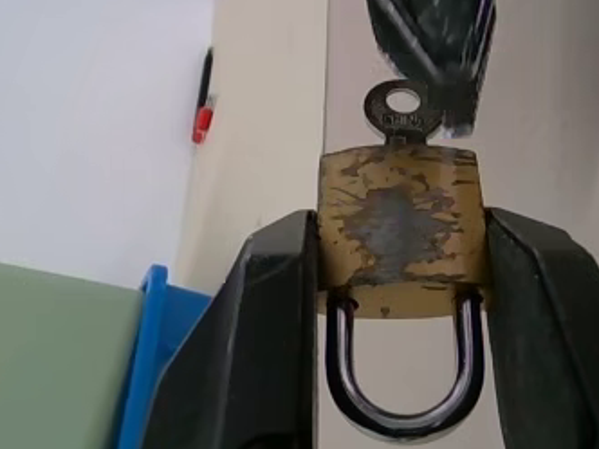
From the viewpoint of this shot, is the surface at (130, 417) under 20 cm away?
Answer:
no
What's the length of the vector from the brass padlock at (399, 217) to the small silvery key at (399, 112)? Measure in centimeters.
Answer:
Approximately 1.8 cm.
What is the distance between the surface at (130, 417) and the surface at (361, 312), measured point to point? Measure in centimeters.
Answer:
Looks like 36.7 cm.
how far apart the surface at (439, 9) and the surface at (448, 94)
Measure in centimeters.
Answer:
Roughly 1.2 cm in a straight line.
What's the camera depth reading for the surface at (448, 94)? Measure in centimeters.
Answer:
10.0 cm, roughly.
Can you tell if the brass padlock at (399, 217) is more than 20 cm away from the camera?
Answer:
no
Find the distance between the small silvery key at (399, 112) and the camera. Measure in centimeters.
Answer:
I'd say 10.2 cm.
